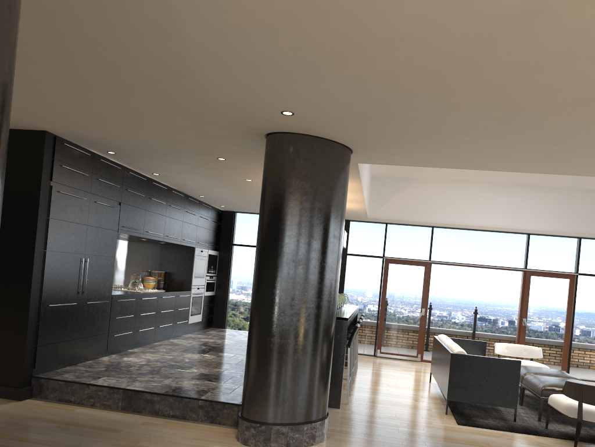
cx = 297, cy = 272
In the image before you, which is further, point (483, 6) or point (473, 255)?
point (473, 255)

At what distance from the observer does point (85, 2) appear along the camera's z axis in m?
2.48

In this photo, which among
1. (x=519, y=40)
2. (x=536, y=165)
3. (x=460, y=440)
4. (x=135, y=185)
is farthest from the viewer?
(x=135, y=185)

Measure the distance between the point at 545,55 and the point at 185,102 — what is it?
8.11 ft

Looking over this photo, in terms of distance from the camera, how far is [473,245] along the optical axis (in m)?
10.2

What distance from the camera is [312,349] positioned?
15.0 feet

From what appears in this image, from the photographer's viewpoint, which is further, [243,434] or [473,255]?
[473,255]

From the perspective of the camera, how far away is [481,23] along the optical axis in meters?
2.34

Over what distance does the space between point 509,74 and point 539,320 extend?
322 inches

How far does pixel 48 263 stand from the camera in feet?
17.6

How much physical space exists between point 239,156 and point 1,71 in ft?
15.2

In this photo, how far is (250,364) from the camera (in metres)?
4.50

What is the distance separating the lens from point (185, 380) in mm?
5741

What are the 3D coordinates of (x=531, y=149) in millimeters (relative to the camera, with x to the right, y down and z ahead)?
(1952, -1024, 4282)

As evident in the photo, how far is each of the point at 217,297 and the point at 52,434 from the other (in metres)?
6.71

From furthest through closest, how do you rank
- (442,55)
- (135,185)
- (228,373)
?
1. (135,185)
2. (228,373)
3. (442,55)

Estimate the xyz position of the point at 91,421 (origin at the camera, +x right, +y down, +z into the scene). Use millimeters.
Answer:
(-1896, 1369, 4723)

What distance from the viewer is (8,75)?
3.46 feet

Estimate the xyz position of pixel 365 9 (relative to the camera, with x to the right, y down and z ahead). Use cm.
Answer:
(30, -118, 230)

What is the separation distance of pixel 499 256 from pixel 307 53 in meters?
8.38

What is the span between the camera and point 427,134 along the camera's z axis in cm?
411

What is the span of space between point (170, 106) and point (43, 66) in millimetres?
929

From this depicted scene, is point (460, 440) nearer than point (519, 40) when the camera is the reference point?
No
